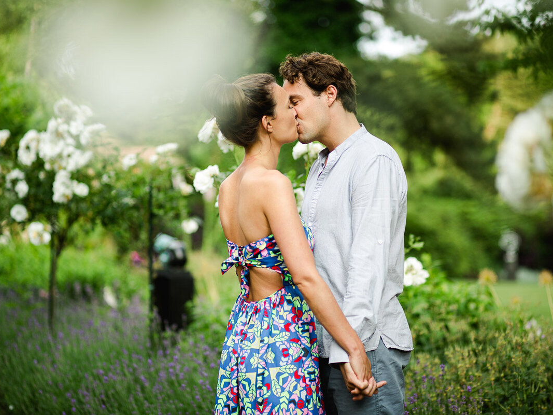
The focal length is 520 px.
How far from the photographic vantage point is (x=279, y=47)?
10476 mm

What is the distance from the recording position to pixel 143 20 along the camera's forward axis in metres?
3.39

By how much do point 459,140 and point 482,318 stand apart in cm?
966

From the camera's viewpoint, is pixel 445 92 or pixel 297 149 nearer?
pixel 297 149

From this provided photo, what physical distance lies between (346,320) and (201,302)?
12.4 ft

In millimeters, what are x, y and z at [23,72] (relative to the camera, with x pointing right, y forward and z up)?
(-3874, 7924, 2068)

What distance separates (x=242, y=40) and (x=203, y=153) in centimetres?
440

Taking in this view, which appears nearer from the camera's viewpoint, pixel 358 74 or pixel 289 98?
pixel 289 98

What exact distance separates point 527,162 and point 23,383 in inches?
149

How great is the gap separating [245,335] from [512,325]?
1.67m

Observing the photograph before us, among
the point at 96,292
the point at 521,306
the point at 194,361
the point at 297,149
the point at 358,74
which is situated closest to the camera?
the point at 297,149

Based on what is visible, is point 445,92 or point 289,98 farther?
point 445,92

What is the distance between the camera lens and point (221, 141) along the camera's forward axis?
8.64 ft

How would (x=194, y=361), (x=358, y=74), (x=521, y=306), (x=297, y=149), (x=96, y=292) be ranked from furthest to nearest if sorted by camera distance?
(x=358, y=74), (x=96, y=292), (x=521, y=306), (x=194, y=361), (x=297, y=149)

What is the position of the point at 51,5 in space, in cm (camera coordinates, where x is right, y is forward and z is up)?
(-181, 415, 162)

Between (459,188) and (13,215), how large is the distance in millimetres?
10148

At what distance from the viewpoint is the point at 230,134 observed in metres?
1.72

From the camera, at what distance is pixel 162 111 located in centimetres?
397

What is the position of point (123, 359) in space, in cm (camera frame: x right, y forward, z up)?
(-97, 328, -97)

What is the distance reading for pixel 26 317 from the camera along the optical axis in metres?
4.73

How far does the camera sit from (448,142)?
12.5 metres

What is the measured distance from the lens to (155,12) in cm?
332

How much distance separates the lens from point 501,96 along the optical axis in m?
8.33
